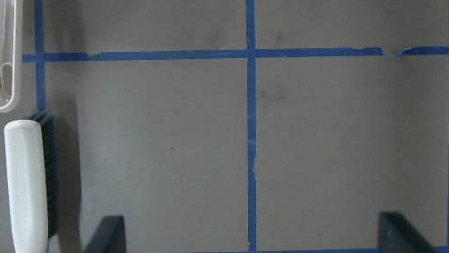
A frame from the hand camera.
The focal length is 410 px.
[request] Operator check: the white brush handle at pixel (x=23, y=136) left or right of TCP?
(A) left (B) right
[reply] (A)
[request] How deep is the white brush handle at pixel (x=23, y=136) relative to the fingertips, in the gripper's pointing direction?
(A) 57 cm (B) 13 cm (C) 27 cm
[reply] (C)
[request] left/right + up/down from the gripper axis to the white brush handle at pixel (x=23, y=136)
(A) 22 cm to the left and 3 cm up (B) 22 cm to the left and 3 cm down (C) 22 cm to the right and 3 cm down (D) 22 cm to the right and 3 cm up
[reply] (B)
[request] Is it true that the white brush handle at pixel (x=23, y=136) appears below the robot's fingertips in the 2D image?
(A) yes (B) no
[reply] (B)
